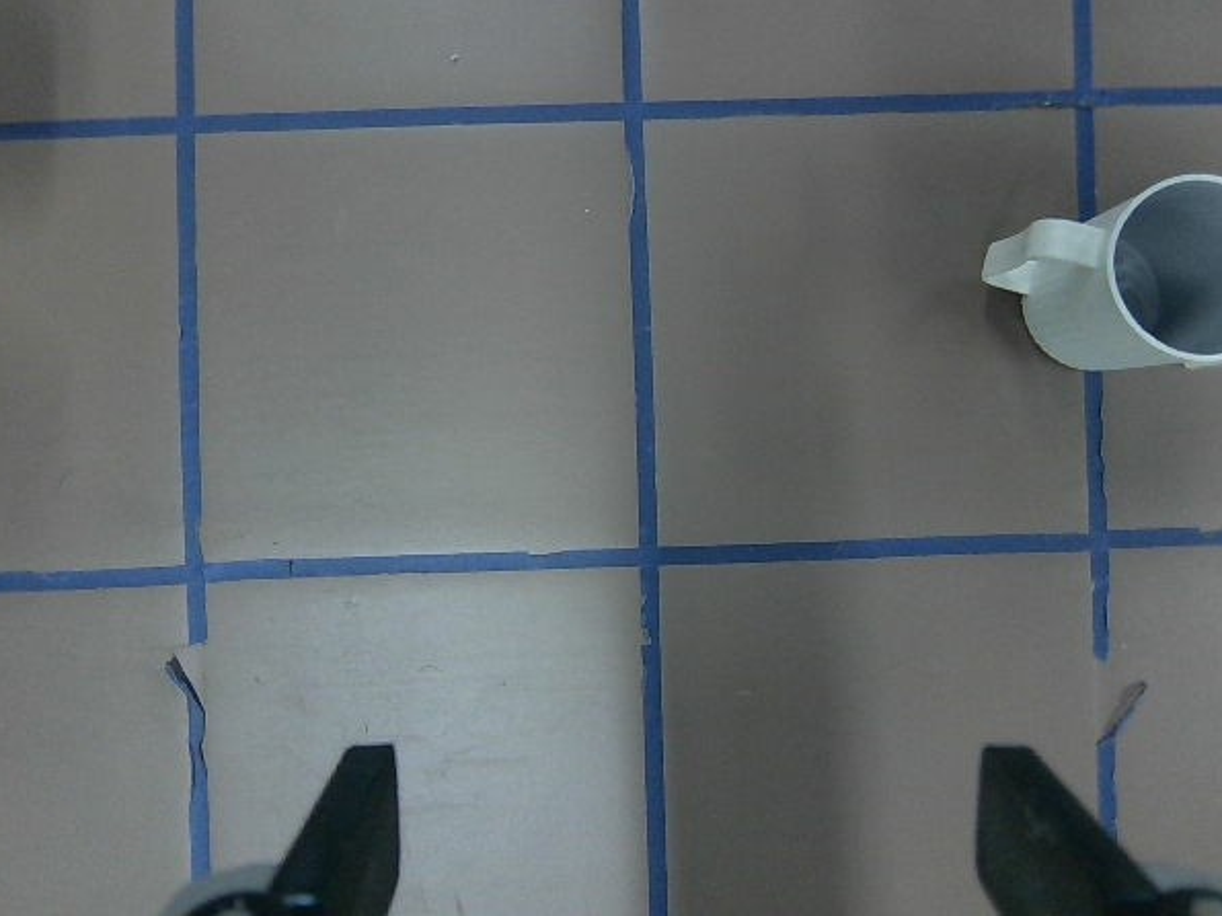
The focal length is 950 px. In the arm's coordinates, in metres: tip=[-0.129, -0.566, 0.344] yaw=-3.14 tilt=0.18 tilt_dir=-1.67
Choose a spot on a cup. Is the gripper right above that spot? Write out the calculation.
Cup: at (1175, 288)
Going straight down, the gripper lands at: (626, 578)
Offset right in the picture ≈ 0.283 m
Offset up in the picture ≈ 0.145 m
Picture right, in the arm's axes = (cos(yaw), sin(yaw)) = (cos(-3.14), sin(-3.14)) = (-1.000, -0.002)
Picture up, in the arm's axes = (-sin(yaw), cos(yaw)) = (0.002, -1.000)
Move = offset right · picture right + offset up · picture up = 0.283 · (-1.000, -0.002) + 0.145 · (0.002, -1.000) = (-0.283, -0.146) m
New position = tip + move = (-0.129, -0.566) + (-0.283, -0.146) = (-0.412, -0.712) m
Length of the move = √((-0.283)² + (-0.146)²) = 0.318 m
Lined up (within 0.02 m)? 0.318 ≥ 0.02, so no
